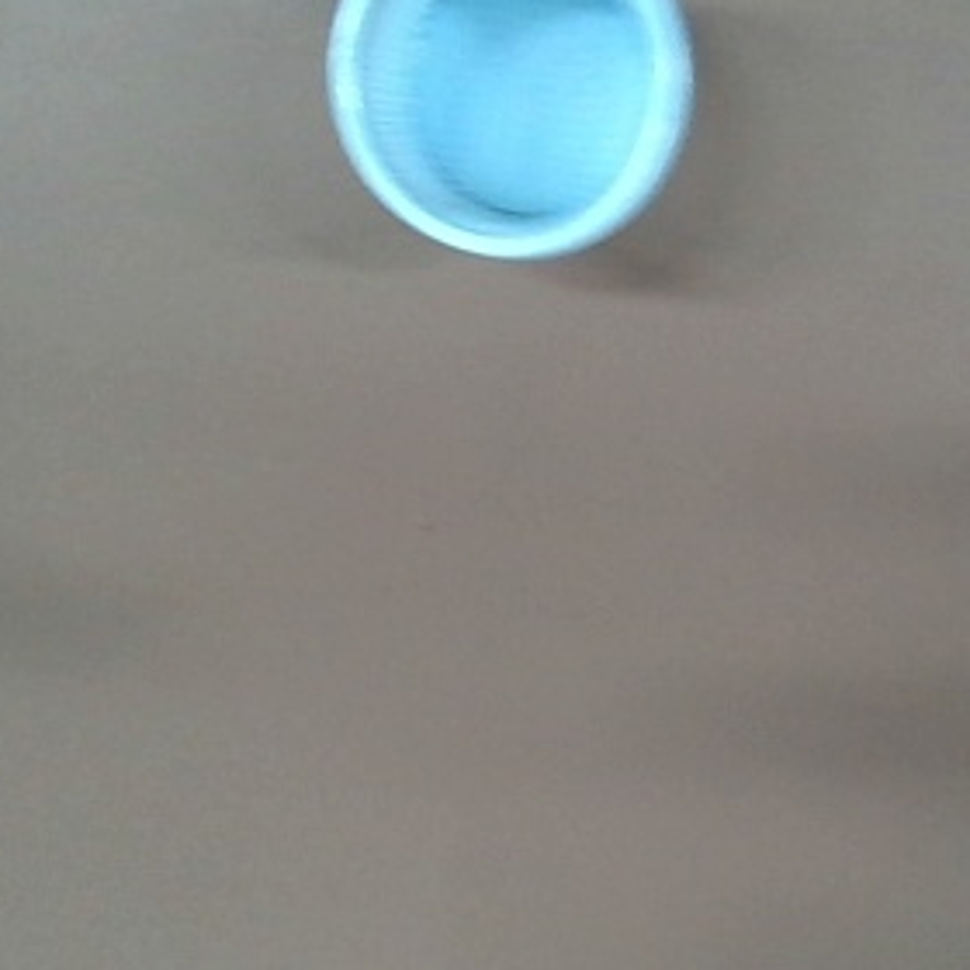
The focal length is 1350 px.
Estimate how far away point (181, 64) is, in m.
0.437
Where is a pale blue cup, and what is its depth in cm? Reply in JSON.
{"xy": [510, 60], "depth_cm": 42.8}
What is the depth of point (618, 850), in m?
0.522
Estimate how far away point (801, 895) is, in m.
0.526
